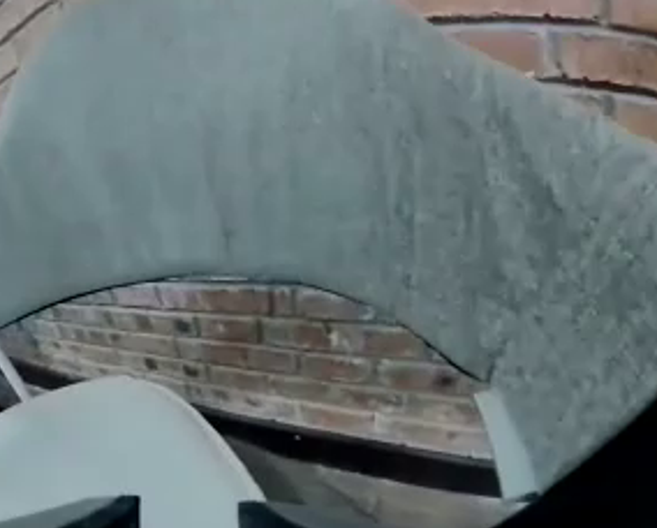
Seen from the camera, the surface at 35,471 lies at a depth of 16.0 cm.
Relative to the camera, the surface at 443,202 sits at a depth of 16.5 cm.
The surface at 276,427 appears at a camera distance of 63.0 cm.
